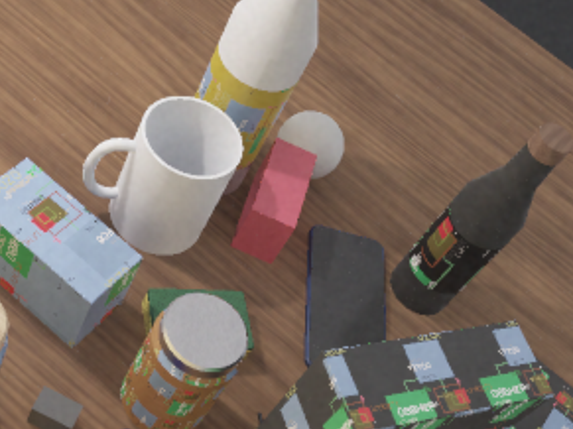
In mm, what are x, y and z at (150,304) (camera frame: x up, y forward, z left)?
(-75, 846, 114)

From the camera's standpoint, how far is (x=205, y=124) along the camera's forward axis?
2.929 ft

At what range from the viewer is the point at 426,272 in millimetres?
941

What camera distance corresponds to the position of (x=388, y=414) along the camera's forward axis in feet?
2.111

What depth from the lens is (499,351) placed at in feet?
2.322

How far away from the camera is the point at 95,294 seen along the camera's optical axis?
2.529 ft

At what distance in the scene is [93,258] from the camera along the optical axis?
789mm

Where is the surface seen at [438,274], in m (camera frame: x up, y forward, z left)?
(-0.055, 0.934, -0.136)

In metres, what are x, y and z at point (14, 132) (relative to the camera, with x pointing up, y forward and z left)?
(0.076, 0.927, 0.252)

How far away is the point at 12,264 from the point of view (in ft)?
2.622

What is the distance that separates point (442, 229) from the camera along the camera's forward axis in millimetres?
914

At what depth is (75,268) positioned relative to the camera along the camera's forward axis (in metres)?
0.777
